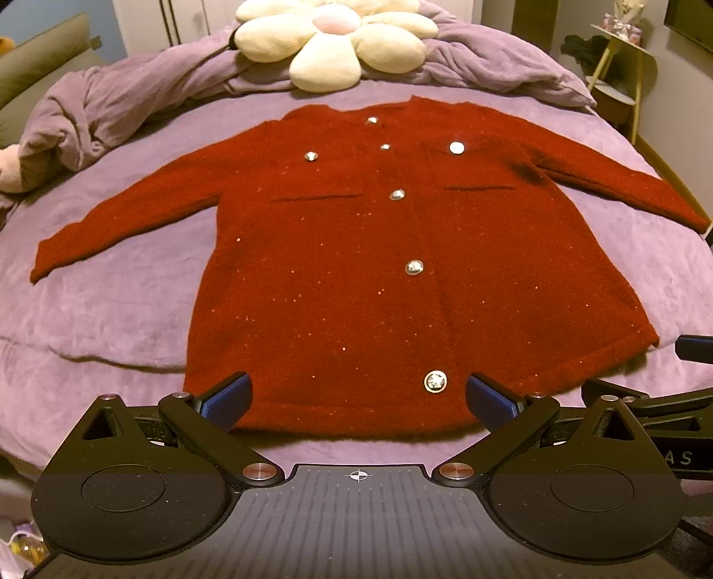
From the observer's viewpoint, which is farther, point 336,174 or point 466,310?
point 336,174

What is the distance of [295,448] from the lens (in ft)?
0.820

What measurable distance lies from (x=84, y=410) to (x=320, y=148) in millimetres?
476

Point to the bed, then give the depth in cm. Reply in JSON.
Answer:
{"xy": [112, 312], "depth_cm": 32.5}

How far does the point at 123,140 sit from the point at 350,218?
69.9cm

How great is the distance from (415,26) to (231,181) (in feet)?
2.145

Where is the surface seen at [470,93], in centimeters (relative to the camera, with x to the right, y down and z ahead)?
(25.6, -45.3, 62.4)

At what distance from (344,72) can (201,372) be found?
68.2 cm

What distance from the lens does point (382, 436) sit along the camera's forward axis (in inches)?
9.87

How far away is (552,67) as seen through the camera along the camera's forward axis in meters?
0.553

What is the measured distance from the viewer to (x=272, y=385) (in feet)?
0.853

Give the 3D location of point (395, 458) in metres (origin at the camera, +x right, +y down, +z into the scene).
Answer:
(0.031, 0.130, 0.241)

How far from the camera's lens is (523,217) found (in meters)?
0.357

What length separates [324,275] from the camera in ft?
1.047

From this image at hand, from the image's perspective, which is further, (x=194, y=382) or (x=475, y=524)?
(x=194, y=382)

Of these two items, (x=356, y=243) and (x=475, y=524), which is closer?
(x=475, y=524)

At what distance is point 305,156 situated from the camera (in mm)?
463

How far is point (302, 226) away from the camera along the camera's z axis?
356 mm
